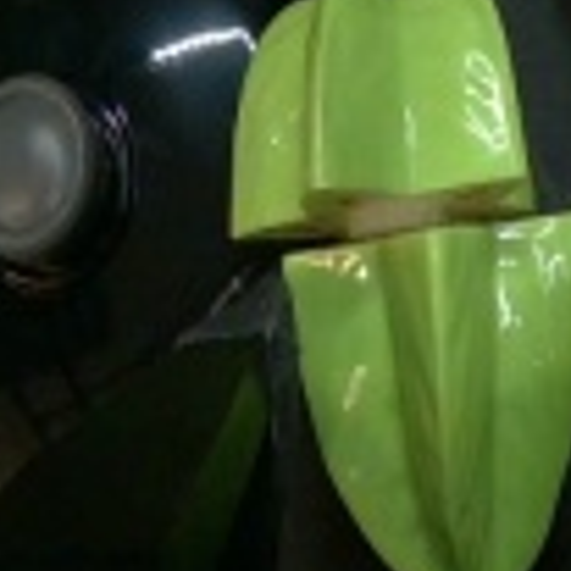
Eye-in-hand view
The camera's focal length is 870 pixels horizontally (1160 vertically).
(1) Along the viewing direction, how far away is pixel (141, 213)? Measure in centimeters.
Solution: 17.1 centimeters
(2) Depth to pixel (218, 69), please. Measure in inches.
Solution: 6.8 inches
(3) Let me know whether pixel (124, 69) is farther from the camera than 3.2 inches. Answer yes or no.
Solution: yes
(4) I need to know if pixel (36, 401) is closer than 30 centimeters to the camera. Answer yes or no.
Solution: yes
